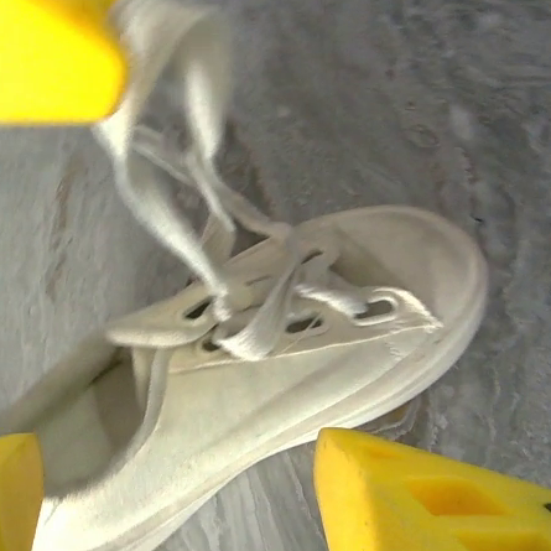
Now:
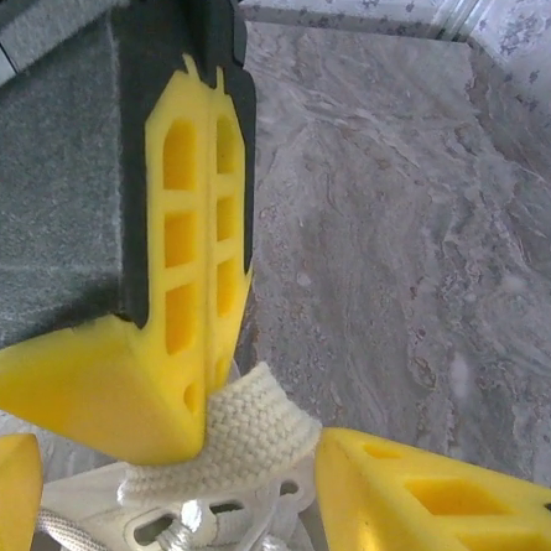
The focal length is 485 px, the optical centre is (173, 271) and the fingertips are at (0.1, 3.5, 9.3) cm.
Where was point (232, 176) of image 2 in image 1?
out of view
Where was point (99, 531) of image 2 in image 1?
[152, 321]
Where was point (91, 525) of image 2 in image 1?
[144, 321]
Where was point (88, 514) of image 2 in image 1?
[139, 315]
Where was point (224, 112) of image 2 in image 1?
out of view
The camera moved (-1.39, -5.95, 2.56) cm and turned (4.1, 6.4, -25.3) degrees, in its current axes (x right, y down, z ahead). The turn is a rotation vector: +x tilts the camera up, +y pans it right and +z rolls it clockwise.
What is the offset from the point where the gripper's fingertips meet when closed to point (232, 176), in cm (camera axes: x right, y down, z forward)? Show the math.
In image 1: out of view, so can't triangulate
Depth ≈ 8.8 cm
Right of the camera = (x − centre x) × depth / focal length = (232 − 173) × 8.8 / 485 = 1.1 cm
Down from the camera = (y − centre y) × depth / focal length = (176 − 271) × 8.8 / 485 = -1.7 cm
From the fingertips = (right, down, depth) − fingertips = (1.1, -1.7, 8.8) − (0.1, 3.5, 9.3) = (1.0, -5.2, -0.5) cm
Would closing now pinch that exact spot? no
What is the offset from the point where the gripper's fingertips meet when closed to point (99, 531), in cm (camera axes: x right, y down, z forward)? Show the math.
In image 1: (152, 321)
Lens distortion: small
Without the rotation = (152, 321) rotated by (-4.1, -6.4, 25.3) degrees = (71, 330)
Parallax in y = 330 − 531 = -201 px
Pixels from centre = 330 − 271 = 59 px
Depth = (focal length × move down − pixels from centre × move ahead) / parallax = (485 × (-5.95) − 59 × 2.56) / (-201) = (-2885.75 − 151.04) / (-201) = -3036.79 / (-201) = 15.1 cm
Right of the camera = (x − centre x) × depth / focal length = (99 − 173) × 15.1 / 485 = -2.3 cm
Down from the camera = (y − centre y) × depth / focal length = (531 − 271) × 15.1 / 485 = 8.1 cm
From the fingertips = (right, down, depth) − fingertips = (-2.3, 8.1, 15.1) − (0.1, 3.5, 9.3) = (-2.4, 4.6, 5.8) cm
Would closing now pinch that exact spot? no
